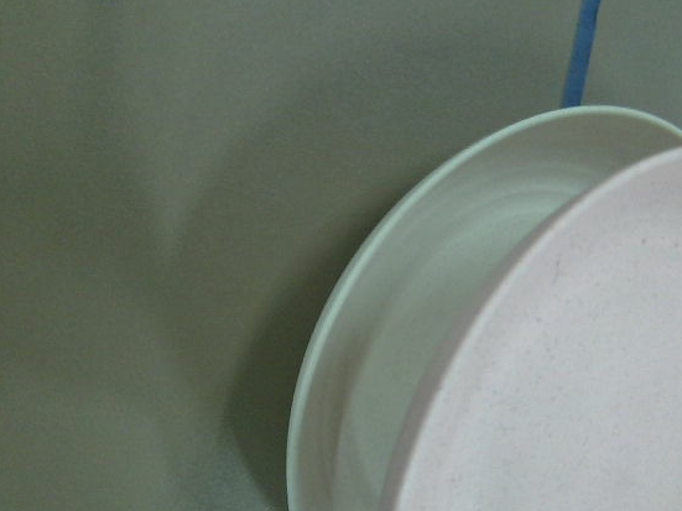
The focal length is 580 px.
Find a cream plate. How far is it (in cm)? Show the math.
Pixel: (433, 302)
Opposite edges: (288, 503), (594, 107)
Span in the image = sqrt((594 - 288)**2 + (503 - 107)**2) = 500 px
Real span ~ 16.5 cm
Distance from the camera = focal length * real span / span in the image = 580 * 16.5 / 500 = 19.1 cm
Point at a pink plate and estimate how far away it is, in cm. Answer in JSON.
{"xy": [593, 411], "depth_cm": 18.3}
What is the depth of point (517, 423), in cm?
17.3
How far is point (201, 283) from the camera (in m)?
0.183
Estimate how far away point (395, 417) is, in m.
0.210
